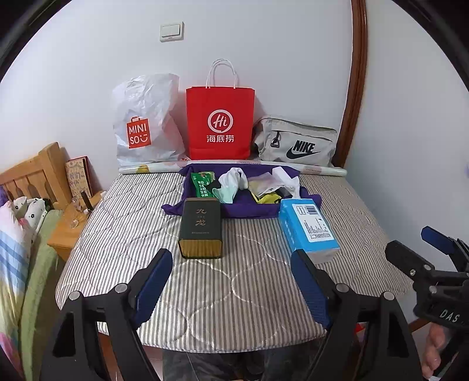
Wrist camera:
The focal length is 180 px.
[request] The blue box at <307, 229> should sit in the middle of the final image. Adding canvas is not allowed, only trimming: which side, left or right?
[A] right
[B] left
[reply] [B]
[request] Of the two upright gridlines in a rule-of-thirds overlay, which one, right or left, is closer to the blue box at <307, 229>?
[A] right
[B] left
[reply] [A]
